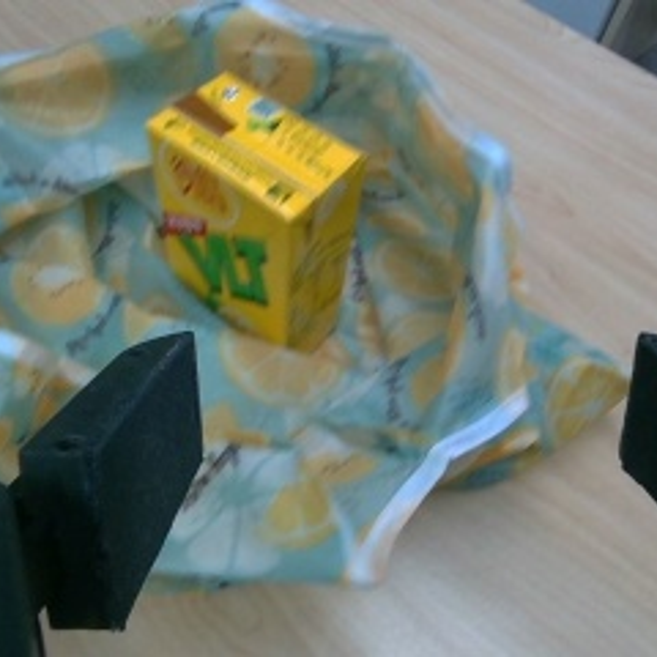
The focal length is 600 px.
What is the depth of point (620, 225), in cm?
35.5
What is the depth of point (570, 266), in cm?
33.0
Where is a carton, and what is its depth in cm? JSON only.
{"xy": [253, 206], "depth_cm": 18.6}
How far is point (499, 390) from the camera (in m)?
0.213
